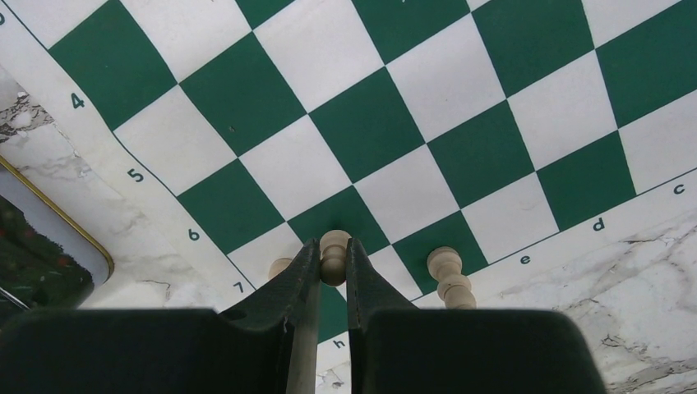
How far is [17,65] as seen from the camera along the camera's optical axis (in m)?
0.140

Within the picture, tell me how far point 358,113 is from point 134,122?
3.74 inches

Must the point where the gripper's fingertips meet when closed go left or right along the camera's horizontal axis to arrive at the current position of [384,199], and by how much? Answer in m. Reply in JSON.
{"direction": "right", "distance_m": 0.022}

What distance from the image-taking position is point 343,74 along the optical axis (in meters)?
0.142

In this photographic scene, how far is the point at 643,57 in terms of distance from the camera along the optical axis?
5.51 inches

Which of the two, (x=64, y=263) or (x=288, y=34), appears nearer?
(x=288, y=34)

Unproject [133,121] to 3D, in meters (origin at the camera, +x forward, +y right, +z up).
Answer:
(0.149, -0.092, 0.034)

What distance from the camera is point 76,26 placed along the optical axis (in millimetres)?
134

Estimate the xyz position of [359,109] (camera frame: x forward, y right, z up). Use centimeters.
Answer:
(14.8, 0.3, 3.8)

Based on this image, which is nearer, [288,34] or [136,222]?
[288,34]

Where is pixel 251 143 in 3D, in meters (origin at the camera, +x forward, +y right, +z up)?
(0.154, -0.043, 0.025)

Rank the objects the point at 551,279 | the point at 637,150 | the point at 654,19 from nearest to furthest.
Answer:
the point at 654,19 < the point at 637,150 < the point at 551,279

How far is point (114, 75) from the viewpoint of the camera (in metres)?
0.142

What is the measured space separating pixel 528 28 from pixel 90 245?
0.218 metres

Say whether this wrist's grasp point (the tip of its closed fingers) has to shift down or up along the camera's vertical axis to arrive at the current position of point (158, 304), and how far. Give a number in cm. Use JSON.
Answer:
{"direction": "down", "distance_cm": 3.8}

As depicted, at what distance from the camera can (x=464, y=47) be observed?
0.453 feet

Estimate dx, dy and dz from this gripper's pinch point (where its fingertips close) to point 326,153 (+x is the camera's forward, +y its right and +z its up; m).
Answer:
(0.007, -0.004, 0.040)

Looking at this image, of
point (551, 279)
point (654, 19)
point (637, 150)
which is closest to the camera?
point (654, 19)

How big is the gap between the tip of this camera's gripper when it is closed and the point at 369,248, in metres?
0.032

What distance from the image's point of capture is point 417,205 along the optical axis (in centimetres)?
16.7

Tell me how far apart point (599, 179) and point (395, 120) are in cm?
9.9

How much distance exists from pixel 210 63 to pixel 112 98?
45mm

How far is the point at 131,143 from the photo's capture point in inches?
6.03

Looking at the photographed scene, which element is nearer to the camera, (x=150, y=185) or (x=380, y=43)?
(x=380, y=43)

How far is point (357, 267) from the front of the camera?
0.352 feet

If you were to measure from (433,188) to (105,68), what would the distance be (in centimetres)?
14.5

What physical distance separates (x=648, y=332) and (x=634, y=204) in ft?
0.294
